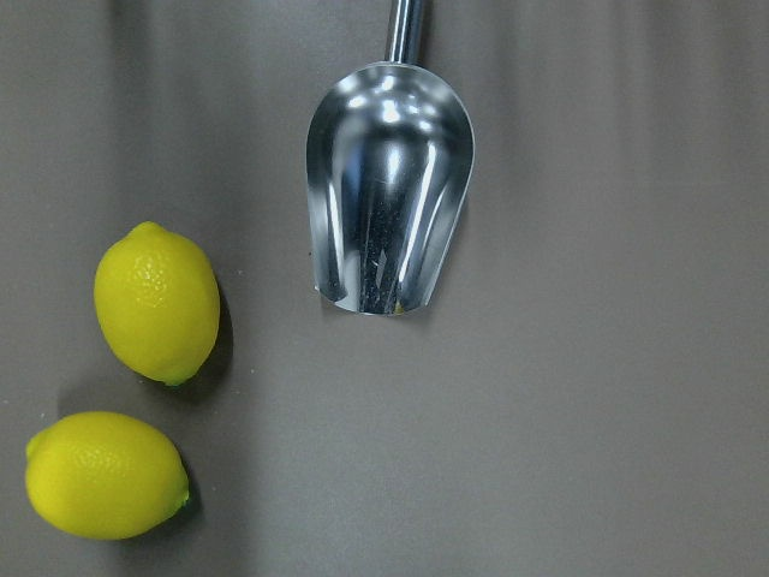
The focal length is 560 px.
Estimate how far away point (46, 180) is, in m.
0.352
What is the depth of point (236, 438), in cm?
36.2
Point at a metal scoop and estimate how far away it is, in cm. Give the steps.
Pixel: (391, 144)
Endpoints: (389, 24), (389, 314)
Span in the image = 314 - 24 = 290 px
Actual span ≈ 17.2 cm
Distance from the camera = focal length * actual span / span in the image = 560 * 17.2 / 290 = 33.2 cm
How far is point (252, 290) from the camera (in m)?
0.360
